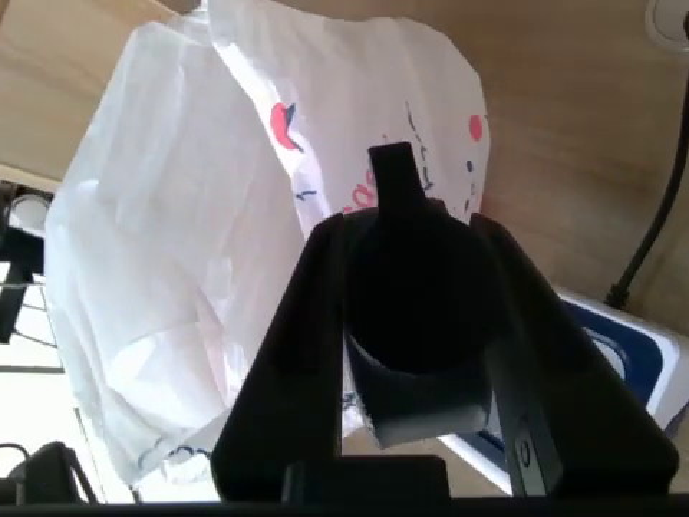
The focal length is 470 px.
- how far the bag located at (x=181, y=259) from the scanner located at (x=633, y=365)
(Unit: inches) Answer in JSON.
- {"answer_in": 12.3}
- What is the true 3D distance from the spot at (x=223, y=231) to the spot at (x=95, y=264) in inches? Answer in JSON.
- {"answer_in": 3.9}
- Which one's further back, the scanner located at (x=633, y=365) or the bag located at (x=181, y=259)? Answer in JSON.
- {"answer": "bag"}
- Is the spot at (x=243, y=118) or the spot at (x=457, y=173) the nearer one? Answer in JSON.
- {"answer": "spot at (x=457, y=173)"}
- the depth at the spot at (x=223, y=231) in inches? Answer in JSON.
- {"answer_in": 15.5}
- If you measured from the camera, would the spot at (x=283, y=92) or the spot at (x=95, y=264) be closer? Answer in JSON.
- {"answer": "spot at (x=283, y=92)"}
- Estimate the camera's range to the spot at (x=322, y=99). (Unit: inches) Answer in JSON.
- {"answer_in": 9.2}
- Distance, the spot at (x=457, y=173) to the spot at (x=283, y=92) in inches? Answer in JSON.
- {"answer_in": 4.1}
